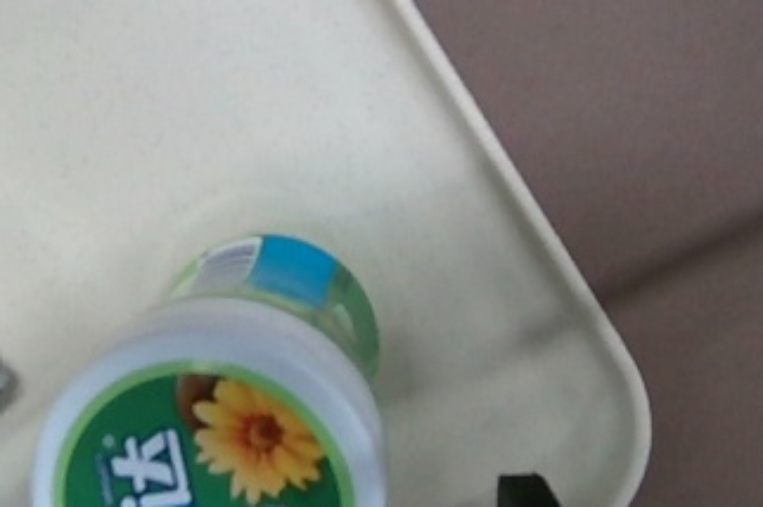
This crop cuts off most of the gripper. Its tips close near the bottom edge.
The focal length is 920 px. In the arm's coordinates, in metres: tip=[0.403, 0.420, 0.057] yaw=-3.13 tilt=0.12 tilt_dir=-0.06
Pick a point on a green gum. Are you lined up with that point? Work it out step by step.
Green gum: at (216, 496)
Going straight down, the gripper lands at: (237, 485)
Offset right in the image ≈ 0.001 m
Offset up in the image ≈ 0.008 m
Image right, in the arm's axes = (cos(yaw), sin(yaw)) = (cos(-3.13), sin(-3.13)) = (-1.000, -0.012)
Image up, in the arm's axes = (-sin(yaw), cos(yaw)) = (0.012, -1.000)
Move = offset right × image right + offset up × image up = 0.001 × (-1.000, -0.012) + 0.008 × (0.012, -1.000) = (-0.001, -0.008) m
Goal = tip + move = (0.403, 0.420) + (-0.001, -0.008) = (0.402, 0.412) m
Distance to move = √((-0.001)² + (-0.008)²) = 0.008 m
Lined up (within 0.02 m)? 0.008 < 0.02, so yes
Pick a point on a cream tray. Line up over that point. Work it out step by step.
Cream tray: at (122, 29)
Going straight down, the gripper lands at: (237, 485)
Offset right in the image ≈ -0.036 m
Offset up in the image ≈ 0.079 m
Image right, in the arm's axes = (cos(yaw), sin(yaw)) = (cos(-3.13), sin(-3.13)) = (-1.000, -0.012)
Image up, in the arm's axes = (-sin(yaw), cos(yaw)) = (0.012, -1.000)
Move = offset right × image right + offset up × image up = -0.036 × (-1.000, -0.012) + 0.079 × (0.012, -1.000) = (0.037, -0.079) m
Goal = tip + move = (0.403, 0.420) + (0.037, -0.079) = (0.440, 0.341) m
Distance to move = √(0.037² + (-0.079)²) = 0.087 m
Lined up to begin with (within 0.02 m)? 0.087 ≥ 0.02, so no
